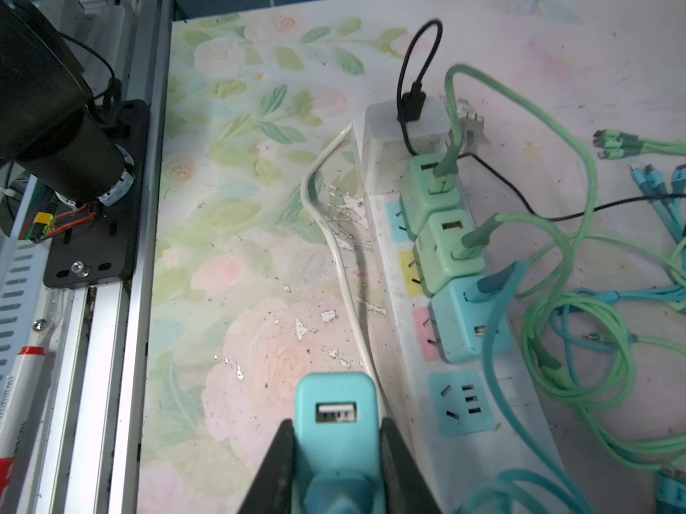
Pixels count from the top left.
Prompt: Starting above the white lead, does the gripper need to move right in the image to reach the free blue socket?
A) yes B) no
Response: A

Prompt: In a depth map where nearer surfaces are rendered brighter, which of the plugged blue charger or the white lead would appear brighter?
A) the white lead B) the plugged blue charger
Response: B

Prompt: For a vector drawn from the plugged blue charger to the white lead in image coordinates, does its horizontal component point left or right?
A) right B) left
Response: B

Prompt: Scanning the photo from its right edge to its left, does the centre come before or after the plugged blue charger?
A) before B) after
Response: B

